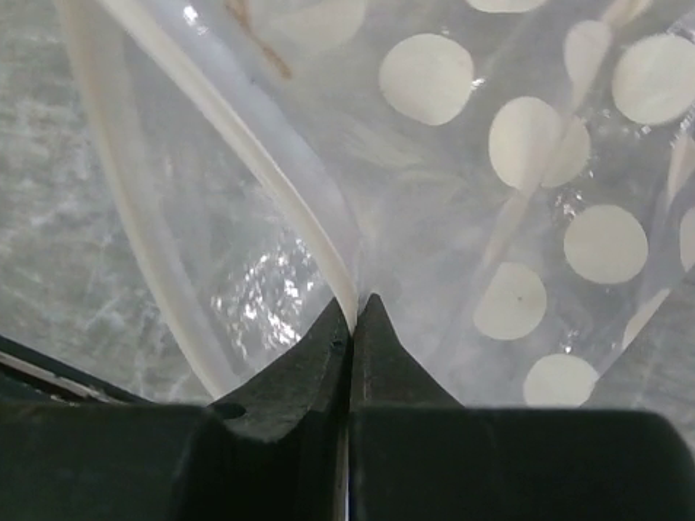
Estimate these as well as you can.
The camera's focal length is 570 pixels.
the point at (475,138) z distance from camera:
0.275m
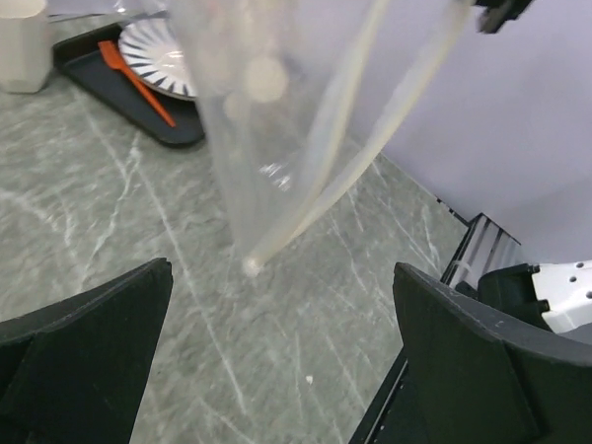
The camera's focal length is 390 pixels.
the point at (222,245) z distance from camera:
0.483m
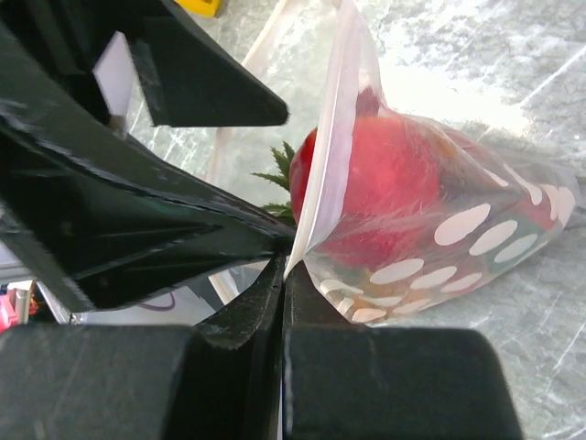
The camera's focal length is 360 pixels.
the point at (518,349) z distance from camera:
0.307m
